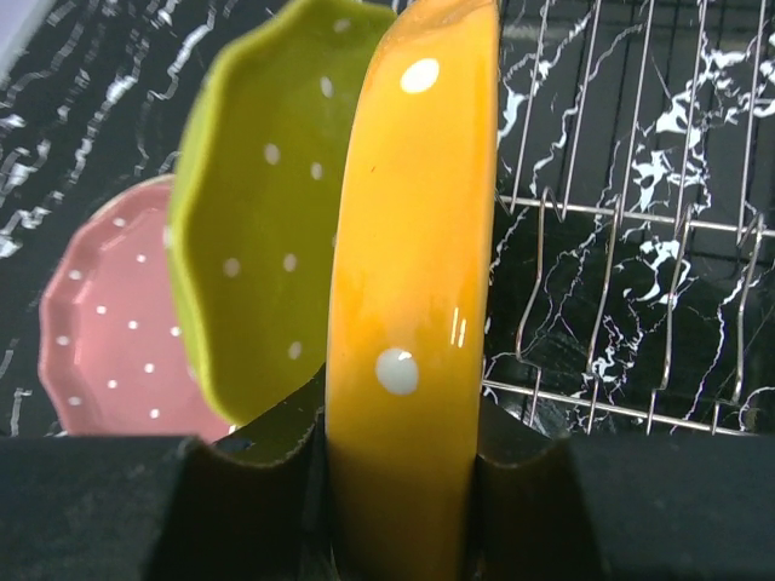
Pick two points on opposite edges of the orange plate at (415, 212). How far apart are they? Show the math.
Actual size ≈ 2.7 cm
Opposite edges: (333, 282), (486, 293)
Apparent size = sqrt((486 - 333)^2 + (293 - 282)^2) = 153 px
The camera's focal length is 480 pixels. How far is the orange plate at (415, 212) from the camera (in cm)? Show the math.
Depth = focal length * actual size / apparent size = 480 * 2.7 / 153 = 8.5 cm
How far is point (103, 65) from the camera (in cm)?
38.5
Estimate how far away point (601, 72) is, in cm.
30.7
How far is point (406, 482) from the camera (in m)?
0.081
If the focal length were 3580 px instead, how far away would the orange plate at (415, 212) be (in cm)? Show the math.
Depth = focal length * actual size / apparent size = 3580 * 2.7 / 153 = 63.2 cm
